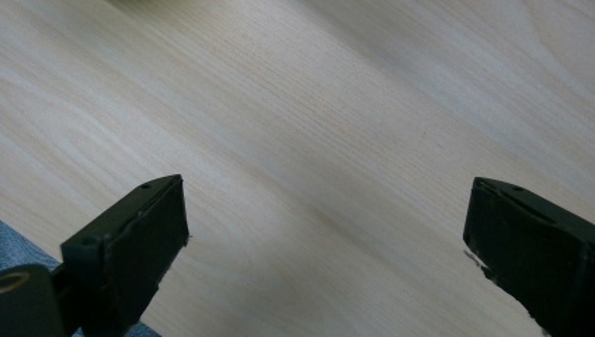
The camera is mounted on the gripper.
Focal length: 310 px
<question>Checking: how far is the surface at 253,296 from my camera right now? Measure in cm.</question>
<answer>16.5 centimeters</answer>
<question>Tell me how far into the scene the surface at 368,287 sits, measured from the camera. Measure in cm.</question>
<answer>16.1 centimeters</answer>
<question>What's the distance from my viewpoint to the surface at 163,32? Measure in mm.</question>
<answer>163 millimeters</answer>
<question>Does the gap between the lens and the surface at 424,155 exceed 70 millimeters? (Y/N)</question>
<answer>Y</answer>
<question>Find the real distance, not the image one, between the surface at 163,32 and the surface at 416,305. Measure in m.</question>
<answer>0.198 meters</answer>
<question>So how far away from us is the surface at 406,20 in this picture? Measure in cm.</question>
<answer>15.5 centimeters</answer>
